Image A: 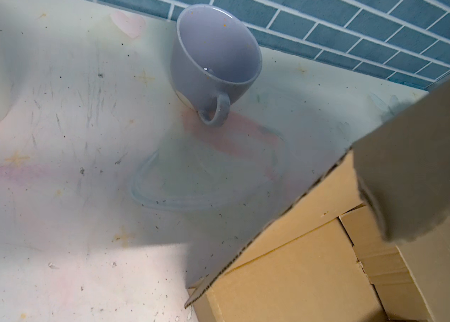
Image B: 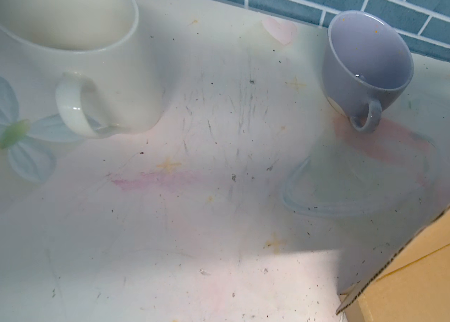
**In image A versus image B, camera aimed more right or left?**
Right.

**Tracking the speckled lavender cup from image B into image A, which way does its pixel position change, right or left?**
Left.

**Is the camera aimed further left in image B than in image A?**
Yes.

